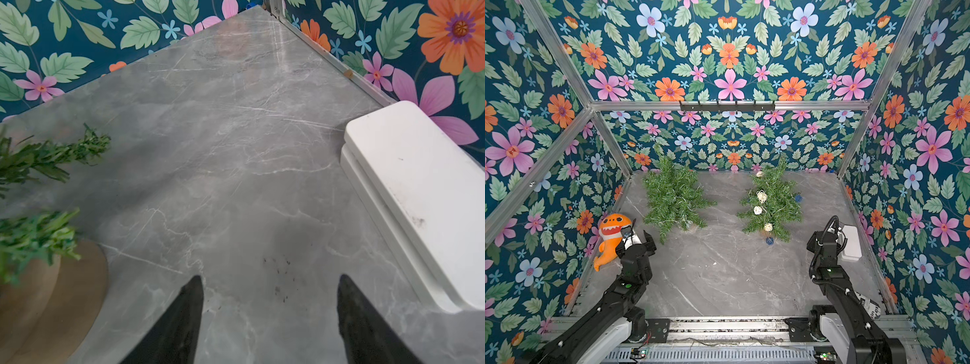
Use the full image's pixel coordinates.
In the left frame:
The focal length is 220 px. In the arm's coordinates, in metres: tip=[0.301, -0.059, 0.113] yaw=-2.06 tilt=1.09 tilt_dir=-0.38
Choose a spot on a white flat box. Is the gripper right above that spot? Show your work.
White flat box: at (444, 208)
Where the gripper would land: (290, 307)
Error right in the picture ≈ 0.113 m
Error up in the picture ≈ 0.050 m
Picture right, in the arm's axes = (cos(yaw), sin(yaw)) = (cos(-2.06), sin(-2.06)) = (-0.470, -0.883)
Picture up, in the arm's axes = (-sin(yaw), cos(yaw)) = (0.883, -0.470)
Move = error right · picture right + error up · picture up = 0.113 · (-0.470, -0.883) + 0.050 · (0.883, -0.470) = (-0.009, -0.123) m
Target = tip + move = (0.301, -0.059) + (-0.009, -0.123) = (0.292, -0.182) m
Distance to move = √((-0.009)² + (-0.123)²) = 0.123 m
Lined up (within 0.02 m)? 0.123 ≥ 0.02, so no
